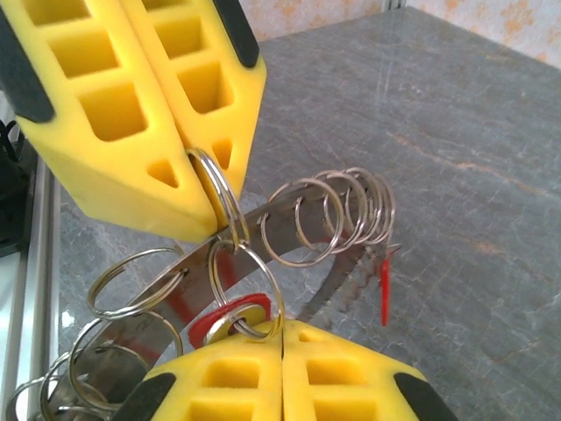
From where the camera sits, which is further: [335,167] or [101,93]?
[335,167]

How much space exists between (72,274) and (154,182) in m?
0.31

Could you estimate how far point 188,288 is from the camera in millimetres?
91

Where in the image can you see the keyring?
(308, 219)

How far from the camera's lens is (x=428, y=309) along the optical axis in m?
0.27

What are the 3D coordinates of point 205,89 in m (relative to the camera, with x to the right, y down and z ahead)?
(-0.018, -0.028, 0.080)

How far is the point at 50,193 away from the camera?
1.282 feet

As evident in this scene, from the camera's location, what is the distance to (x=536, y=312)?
260 millimetres

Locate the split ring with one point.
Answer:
(217, 188)

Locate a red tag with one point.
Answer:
(207, 325)

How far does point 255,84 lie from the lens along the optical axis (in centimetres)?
8.2

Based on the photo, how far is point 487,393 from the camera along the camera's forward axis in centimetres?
22.5

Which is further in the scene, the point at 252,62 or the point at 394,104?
the point at 394,104

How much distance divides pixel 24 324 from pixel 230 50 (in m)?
0.32

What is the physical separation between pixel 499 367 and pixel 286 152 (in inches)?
11.49

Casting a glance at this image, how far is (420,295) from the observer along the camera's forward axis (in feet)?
0.91

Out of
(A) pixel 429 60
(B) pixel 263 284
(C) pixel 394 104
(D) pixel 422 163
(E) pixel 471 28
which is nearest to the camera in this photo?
(B) pixel 263 284

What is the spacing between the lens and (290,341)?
0.08 meters

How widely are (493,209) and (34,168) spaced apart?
20.54 inches

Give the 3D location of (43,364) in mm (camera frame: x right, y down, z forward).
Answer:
(-185, 121, 261)
